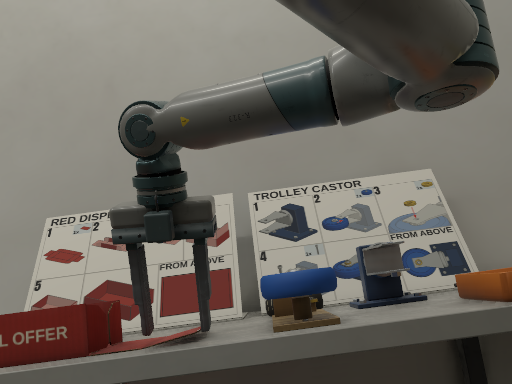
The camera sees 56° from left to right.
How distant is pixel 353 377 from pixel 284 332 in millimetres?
601

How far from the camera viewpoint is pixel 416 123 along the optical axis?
117.8 centimetres

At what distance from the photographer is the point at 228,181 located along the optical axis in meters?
1.164

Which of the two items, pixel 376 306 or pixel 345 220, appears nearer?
pixel 376 306

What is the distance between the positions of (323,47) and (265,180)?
1.232 feet

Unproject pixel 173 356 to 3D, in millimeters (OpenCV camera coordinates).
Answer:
(-90, 180, 527)

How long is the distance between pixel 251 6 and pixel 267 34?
0.090m

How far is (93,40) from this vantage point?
4.086 ft

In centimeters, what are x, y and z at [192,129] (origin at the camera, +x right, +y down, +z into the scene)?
(-7.4, -7.2, 55.7)

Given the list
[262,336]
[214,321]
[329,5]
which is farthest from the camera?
[214,321]

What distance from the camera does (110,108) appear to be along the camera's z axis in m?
1.209

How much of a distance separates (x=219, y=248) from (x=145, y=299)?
1.163ft

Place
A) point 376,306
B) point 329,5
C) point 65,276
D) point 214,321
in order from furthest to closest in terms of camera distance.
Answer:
point 65,276, point 214,321, point 376,306, point 329,5

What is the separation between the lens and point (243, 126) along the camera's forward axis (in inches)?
21.50

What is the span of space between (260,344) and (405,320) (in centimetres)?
16.1

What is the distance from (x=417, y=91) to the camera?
45.3 centimetres

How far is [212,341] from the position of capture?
0.564 m

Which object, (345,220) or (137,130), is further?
(345,220)

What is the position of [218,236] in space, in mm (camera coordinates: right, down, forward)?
(-78, 92, 997)

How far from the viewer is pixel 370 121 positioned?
1.182 m

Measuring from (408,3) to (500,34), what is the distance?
104.7cm

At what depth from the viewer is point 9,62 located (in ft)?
4.071

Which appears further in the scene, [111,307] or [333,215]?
[333,215]
